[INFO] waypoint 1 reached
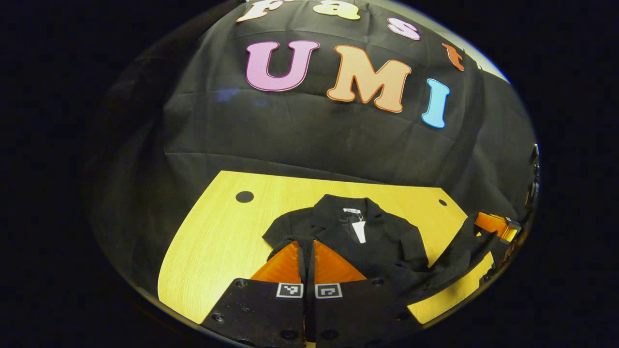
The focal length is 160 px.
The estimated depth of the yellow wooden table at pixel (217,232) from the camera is eleven inches.
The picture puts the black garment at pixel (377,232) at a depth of thirteen inches.
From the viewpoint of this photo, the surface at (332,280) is three inches away.
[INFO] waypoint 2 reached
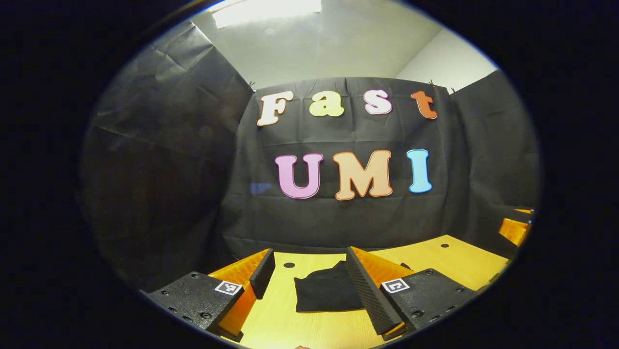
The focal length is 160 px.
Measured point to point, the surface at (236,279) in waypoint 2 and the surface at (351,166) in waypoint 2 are thirty-two inches apart.
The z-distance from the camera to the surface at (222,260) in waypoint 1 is nine inches.
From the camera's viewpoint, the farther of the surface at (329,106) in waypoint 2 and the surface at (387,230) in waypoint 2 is the surface at (329,106) in waypoint 2.
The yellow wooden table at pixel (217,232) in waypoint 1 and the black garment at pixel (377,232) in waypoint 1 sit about fifteen inches from each other.
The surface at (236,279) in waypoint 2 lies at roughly three inches from the camera.
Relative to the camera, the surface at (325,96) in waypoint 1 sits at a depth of twenty inches.
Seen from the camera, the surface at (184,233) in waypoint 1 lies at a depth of ten inches.
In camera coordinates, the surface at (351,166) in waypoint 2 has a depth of thirty-two inches.
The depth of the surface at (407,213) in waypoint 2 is twenty-nine inches.
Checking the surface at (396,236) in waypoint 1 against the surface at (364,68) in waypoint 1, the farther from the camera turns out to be the surface at (364,68) in waypoint 1.
